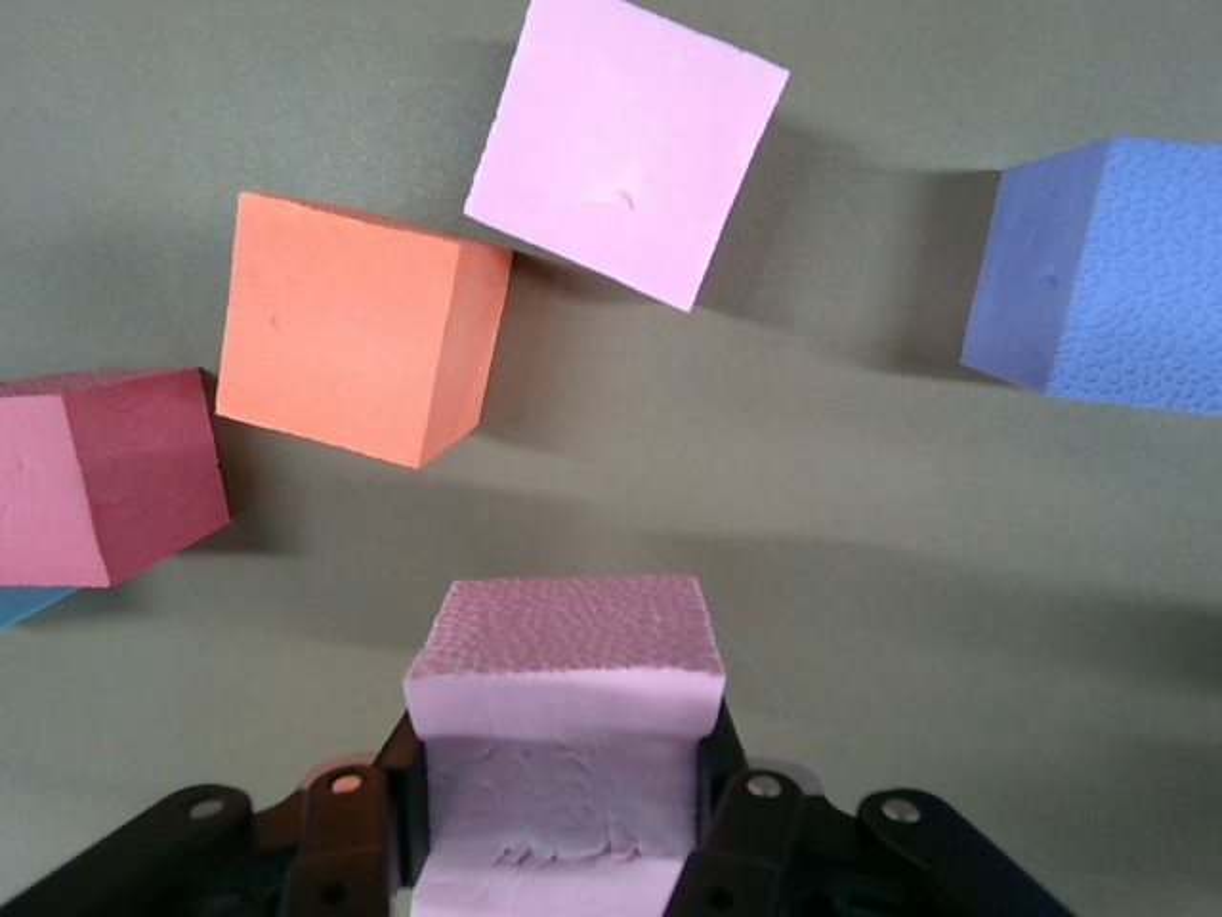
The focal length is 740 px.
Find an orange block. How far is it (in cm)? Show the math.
Location: (363, 323)
Endpoints: (330, 443), (378, 217)
Apparent span = √((378 - 330)² + (443 - 217)²) = 231 px
Physical span ≈ 6.2 cm
Distance from the camera = focal length × physical span / apparent span = 740 × 6.2 / 231 = 19.9 cm
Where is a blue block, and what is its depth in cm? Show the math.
Location: (1096, 306)
Endpoints: (1090, 399), (1116, 139)
Apparent span = √((1116 - 1090)² + (399 - 139)²) = 261 px
Physical span ≈ 6.0 cm
Distance from the camera = focal length × physical span / apparent span = 740 × 6.0 / 261 = 17.0 cm
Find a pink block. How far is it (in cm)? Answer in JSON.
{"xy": [107, 453], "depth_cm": 22.4}
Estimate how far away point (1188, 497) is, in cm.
24.5
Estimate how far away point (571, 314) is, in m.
0.248
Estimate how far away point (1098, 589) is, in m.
0.256
